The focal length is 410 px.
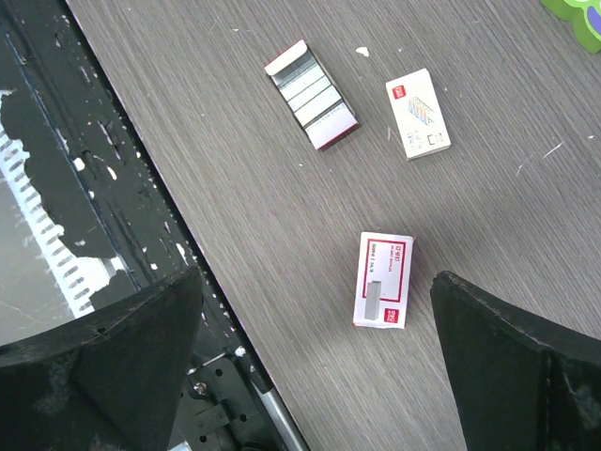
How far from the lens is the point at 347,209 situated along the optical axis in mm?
306

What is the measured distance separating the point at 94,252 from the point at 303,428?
0.753 ft

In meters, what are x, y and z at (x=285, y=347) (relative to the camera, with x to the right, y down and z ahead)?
(-0.011, 0.096, 0.319)

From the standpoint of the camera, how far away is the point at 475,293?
114 mm

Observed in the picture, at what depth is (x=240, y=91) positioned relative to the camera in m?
0.327

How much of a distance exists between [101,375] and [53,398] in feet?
0.047

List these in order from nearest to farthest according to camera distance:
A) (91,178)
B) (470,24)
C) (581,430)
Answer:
(581,430)
(470,24)
(91,178)

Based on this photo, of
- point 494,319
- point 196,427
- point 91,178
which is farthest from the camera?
point 91,178

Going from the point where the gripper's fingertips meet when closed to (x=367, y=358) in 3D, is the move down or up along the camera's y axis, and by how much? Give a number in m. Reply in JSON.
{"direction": "down", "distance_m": 0.080}

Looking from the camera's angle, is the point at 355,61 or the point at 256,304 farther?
the point at 256,304

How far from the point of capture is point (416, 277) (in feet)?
0.963

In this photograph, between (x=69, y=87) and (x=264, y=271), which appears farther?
(x=69, y=87)

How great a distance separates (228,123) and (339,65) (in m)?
0.098

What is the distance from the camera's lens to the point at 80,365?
7.7 centimetres

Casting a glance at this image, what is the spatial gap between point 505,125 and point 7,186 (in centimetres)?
42.2

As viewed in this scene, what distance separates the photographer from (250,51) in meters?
0.325

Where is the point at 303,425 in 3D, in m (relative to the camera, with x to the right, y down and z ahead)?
(0.003, 0.157, 0.316)

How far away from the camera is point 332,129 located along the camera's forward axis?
293 mm

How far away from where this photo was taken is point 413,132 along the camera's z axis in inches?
10.92

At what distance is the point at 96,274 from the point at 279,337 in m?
0.169

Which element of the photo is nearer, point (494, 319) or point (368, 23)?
point (494, 319)

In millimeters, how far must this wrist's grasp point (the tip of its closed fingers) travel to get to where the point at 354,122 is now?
174

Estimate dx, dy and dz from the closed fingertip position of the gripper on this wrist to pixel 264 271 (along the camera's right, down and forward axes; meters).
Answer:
(-0.034, 0.016, 0.174)

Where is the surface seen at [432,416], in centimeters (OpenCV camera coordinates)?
(9.7, 14.1, 29.1)

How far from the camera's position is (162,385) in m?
0.115

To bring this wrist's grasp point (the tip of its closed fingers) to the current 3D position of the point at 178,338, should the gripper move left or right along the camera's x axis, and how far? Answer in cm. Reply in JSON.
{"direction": "left", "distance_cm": 4.3}

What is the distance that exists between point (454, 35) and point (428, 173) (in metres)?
0.101
